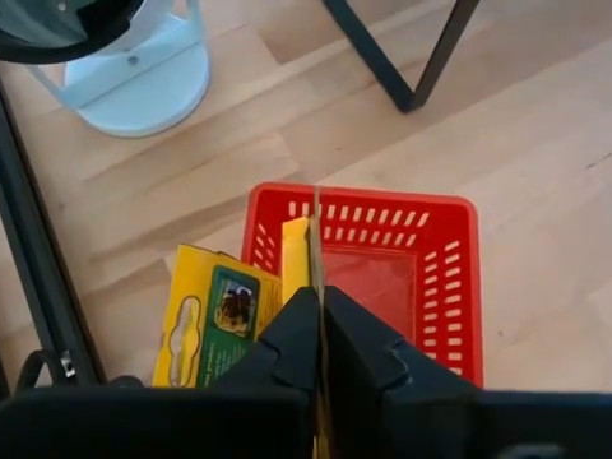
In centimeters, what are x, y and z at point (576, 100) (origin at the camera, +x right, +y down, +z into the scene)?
(18.8, -9.0, 30.0)

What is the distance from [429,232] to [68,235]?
0.744 ft

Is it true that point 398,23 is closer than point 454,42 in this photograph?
No

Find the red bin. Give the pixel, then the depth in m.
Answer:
(445, 276), 0.225 m

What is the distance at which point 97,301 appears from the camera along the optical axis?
9.78 inches

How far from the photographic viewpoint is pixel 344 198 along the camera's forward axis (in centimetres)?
21.5

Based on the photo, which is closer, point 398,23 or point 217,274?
point 217,274

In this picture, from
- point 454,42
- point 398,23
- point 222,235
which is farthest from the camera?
point 398,23

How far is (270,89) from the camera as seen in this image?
29.7 cm

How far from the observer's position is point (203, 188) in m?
0.27

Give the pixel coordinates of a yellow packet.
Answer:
[298, 249]

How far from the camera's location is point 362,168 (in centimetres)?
28.0

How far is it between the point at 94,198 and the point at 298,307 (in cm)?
23.1

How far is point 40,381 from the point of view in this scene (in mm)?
223

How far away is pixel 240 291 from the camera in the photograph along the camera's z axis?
0.17m

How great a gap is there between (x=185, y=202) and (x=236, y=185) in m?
0.04

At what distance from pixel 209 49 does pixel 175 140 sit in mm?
81

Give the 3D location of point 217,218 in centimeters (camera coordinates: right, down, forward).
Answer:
(-5.8, -0.7, 26.7)

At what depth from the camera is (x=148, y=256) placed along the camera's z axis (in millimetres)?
257
